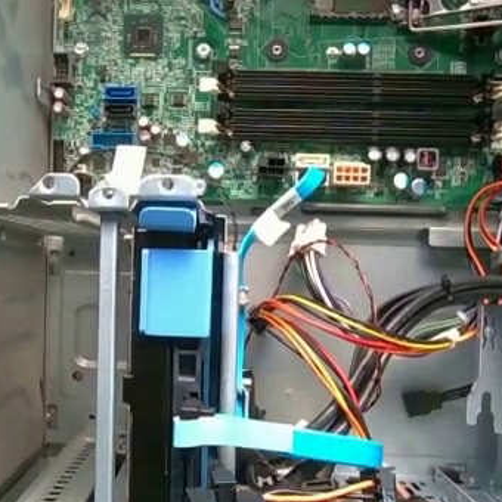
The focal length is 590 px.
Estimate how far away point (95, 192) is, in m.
0.174
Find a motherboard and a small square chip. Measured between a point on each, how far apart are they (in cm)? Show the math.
Motherboard: at (256, 53), depth ≈ 31.1 cm
Small square chip: at (143, 39), depth ≈ 31.2 cm
Offset across the image ≈ 6.1 cm
Depth offset = 31.2 − 31.1 = 0.1 cm
Total distance = √(offset across the image² + depth offset²) = √(6.1² + 0.1²) = 6.1 cm
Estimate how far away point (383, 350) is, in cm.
25.8
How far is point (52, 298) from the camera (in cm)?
33.3
